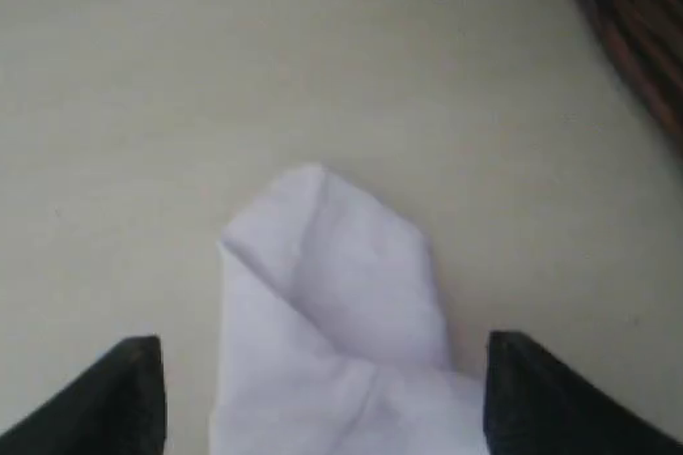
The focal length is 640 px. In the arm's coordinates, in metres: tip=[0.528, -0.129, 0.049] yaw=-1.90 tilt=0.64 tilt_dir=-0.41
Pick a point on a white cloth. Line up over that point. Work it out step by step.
White cloth: pixel (348, 446)
Going straight down, the gripper lands at: (308, 384)
Offset right in the picture ~ 0.012 m
Offset up in the picture ~ -0.017 m
Picture right, in the arm's axes = (cos(yaw), sin(yaw)) = (cos(-1.90), sin(-1.90)) = (-0.323, -0.946)
Picture up, in the arm's axes = (-sin(yaw), cos(yaw)) = (0.946, -0.323)
Move = offset right * picture right + offset up * picture up = 0.012 * (-0.323, -0.946) + (-0.017) * (0.946, -0.323) = (-0.020, -0.006) m
Goal = tip + move = (0.528, -0.129) + (-0.020, -0.006) = (0.508, -0.135) m
Distance to move = sqrt((-0.020)**2 + (-0.006)**2) = 0.021 m
Lined up before moving (within 0.02 m)? 0.021 >= 0.02, so no
